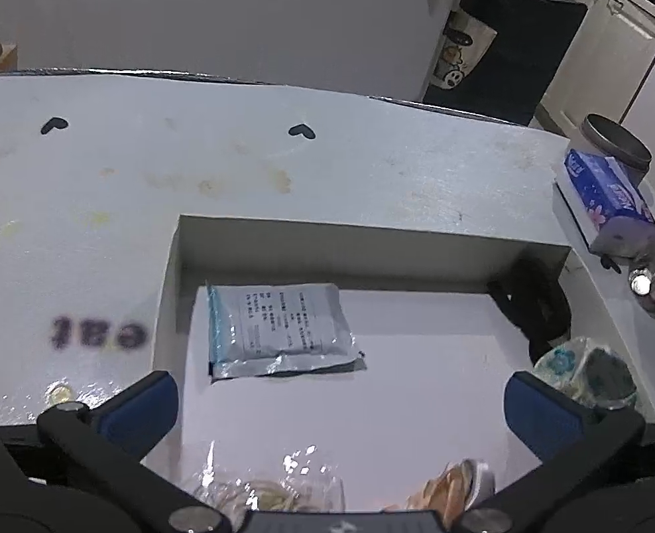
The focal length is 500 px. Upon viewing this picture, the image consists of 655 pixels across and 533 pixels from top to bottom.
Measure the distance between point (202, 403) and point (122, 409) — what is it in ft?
0.60

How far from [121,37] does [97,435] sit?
1.20 metres

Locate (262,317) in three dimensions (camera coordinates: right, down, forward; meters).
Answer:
(-0.043, 0.034, 0.325)

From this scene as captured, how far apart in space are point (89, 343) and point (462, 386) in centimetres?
25.3

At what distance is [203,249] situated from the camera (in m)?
0.33

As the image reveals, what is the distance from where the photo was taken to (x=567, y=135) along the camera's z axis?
2159 millimetres

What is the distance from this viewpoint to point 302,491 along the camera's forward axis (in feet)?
0.81

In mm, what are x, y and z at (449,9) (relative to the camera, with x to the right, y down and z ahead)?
(300, -635, 1080)

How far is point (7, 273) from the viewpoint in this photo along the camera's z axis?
309 mm

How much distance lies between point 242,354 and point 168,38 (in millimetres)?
1012

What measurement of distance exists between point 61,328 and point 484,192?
0.42 meters

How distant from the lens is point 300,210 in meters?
0.42

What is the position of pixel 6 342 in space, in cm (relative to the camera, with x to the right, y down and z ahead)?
(-21.3, 5.1, 27.5)

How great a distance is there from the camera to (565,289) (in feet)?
1.28

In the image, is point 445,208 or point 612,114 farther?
point 612,114

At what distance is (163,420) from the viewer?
127mm

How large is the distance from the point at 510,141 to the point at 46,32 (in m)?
1.09

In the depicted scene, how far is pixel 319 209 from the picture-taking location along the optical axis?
16.76 inches

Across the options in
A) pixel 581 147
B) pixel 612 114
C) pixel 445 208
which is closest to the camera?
pixel 445 208

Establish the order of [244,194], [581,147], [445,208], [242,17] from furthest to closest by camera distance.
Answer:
[242,17]
[581,147]
[445,208]
[244,194]

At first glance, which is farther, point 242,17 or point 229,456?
point 242,17

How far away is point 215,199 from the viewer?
40.8cm
